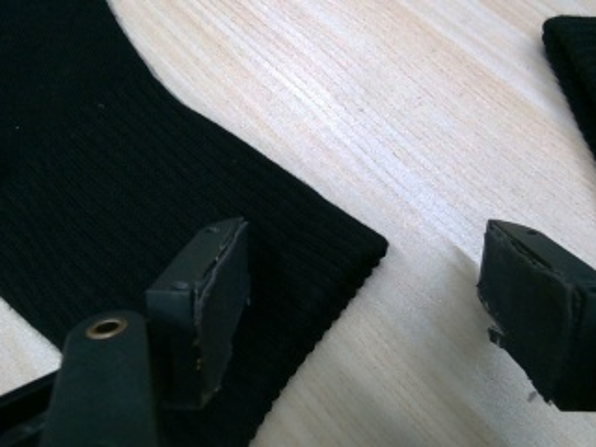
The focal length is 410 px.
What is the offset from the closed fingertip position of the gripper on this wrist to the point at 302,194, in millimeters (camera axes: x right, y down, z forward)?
(-16, -15, 8)

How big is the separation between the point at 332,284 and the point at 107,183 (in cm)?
7.6

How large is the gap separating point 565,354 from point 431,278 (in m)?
0.050

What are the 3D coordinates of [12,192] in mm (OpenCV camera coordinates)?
(-87, -9, 130)

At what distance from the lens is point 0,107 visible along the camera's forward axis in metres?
0.140

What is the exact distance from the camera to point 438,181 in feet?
0.390

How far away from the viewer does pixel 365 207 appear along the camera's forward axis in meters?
0.118

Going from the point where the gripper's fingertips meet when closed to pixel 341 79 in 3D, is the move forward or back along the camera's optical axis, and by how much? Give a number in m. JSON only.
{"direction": "forward", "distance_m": 0.022}

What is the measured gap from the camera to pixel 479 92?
5.02 inches

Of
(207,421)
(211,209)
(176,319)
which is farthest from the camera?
(211,209)

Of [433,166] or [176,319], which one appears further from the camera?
[433,166]

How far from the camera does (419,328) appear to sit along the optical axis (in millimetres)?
106

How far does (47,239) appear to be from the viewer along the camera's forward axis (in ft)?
0.405

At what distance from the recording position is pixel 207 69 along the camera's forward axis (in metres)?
0.138

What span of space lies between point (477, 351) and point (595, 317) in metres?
0.049

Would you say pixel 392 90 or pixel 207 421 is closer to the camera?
pixel 207 421

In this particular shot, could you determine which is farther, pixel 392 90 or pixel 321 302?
pixel 392 90

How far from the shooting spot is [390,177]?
12.0 cm

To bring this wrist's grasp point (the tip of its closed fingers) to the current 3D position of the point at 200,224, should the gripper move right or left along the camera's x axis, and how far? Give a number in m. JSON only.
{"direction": "left", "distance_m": 0.043}

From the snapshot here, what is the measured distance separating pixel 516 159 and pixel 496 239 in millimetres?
50

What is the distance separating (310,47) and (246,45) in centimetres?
2.2

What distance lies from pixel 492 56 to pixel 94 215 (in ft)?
0.450

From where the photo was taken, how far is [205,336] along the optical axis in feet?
0.224

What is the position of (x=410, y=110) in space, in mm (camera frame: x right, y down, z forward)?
(36, -36, 127)

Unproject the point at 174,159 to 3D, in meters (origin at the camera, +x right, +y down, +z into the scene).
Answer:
(-0.038, -0.020, 0.128)

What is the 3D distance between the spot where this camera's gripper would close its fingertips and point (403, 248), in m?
0.013

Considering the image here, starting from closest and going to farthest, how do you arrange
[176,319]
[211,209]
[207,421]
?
1. [176,319]
2. [207,421]
3. [211,209]
